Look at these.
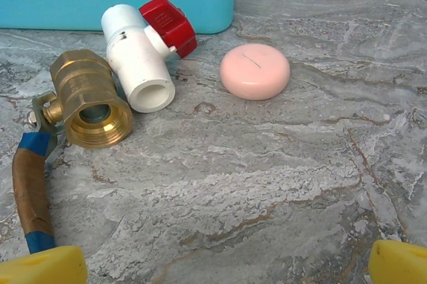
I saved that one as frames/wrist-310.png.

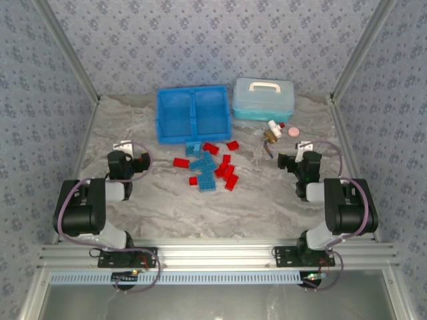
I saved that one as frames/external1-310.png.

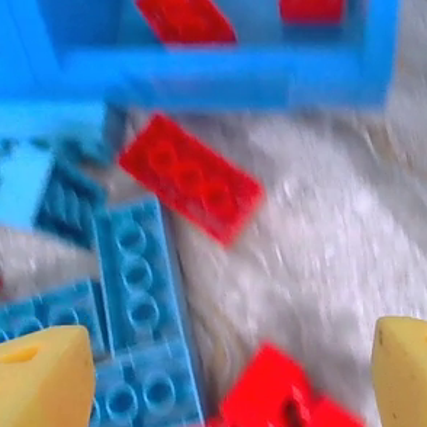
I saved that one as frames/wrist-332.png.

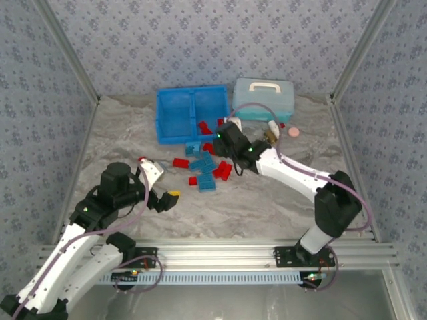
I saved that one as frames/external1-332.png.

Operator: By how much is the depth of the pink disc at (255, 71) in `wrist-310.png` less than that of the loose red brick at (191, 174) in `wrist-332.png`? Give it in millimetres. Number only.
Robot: 63
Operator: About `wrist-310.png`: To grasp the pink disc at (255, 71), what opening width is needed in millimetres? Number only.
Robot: 48
